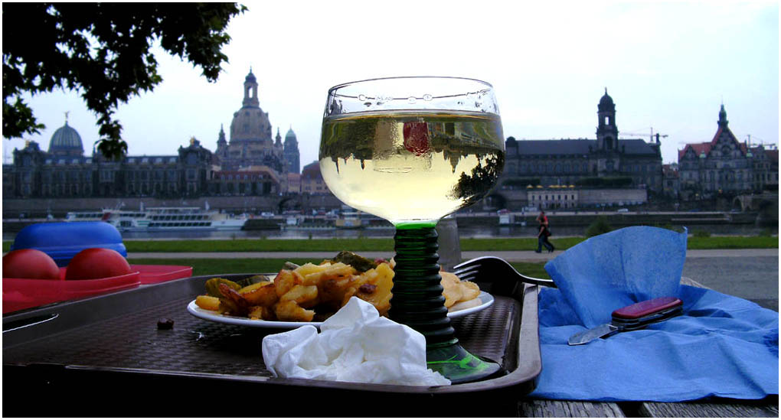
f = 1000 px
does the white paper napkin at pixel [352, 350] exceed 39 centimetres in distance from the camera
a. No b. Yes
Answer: b
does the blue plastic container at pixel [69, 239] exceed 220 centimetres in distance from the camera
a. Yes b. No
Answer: b
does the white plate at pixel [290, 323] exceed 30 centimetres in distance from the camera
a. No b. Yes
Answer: b
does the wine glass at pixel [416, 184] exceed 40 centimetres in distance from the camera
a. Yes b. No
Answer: a
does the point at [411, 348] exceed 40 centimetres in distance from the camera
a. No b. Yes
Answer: b
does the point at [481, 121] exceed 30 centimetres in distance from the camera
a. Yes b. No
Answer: a
